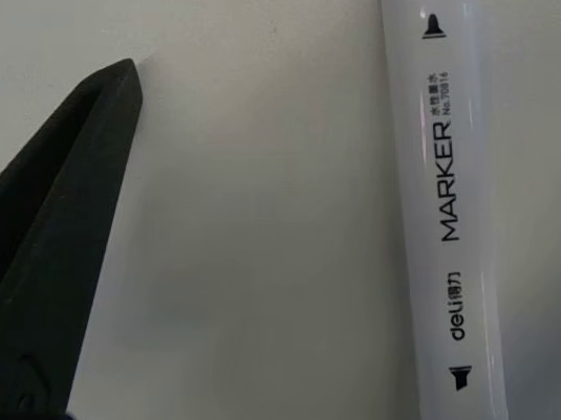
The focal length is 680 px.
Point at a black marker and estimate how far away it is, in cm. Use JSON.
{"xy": [444, 146], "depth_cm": 11.6}
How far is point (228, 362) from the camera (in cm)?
13.2
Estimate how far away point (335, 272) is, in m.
0.131
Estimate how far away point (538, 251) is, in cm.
12.9
